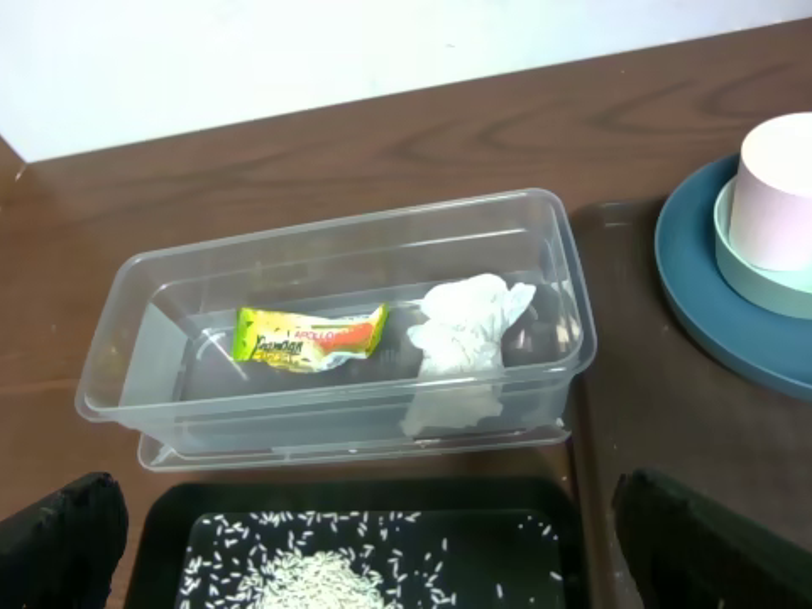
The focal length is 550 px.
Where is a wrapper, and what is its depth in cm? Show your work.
Pixel: (312, 332)
Endpoints: (308, 315), (309, 371)
Size in the image = √((309 - 308)² + (371 - 315)²) = 56 px
True size ≈ 4.5 cm
Distance from the camera = focal length · true size / size in the image = 550 · 4.5 / 56 = 44.2 cm
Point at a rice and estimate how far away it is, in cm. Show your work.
Pixel: (312, 581)
Endpoints: (244, 580), (381, 580)
Size in the image = 381 - 244 = 137 px
True size ≈ 9.0 cm
Distance from the camera = focal length · true size / size in the image = 550 · 9.0 / 137 = 36.1 cm
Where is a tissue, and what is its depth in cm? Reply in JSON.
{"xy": [464, 339], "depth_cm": 38.0}
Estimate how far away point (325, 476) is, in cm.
38.4
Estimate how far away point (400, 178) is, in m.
0.540
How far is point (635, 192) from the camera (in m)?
0.461
